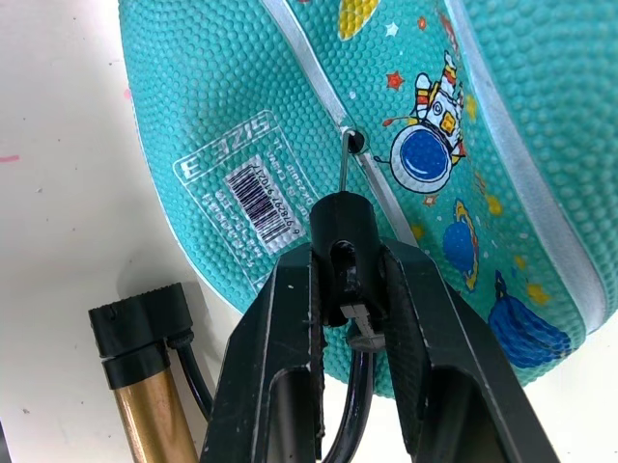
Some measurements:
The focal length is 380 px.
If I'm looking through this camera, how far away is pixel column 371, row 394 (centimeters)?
10.3cm
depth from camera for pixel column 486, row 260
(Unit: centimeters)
9.5cm
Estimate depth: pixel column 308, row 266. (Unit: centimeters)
8.2cm
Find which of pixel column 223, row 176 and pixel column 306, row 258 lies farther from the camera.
Pixel column 223, row 176
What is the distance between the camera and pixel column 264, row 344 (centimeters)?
6.4cm
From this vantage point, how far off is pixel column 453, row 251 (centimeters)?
10.9cm
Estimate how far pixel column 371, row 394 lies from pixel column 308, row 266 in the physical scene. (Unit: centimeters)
4.6cm
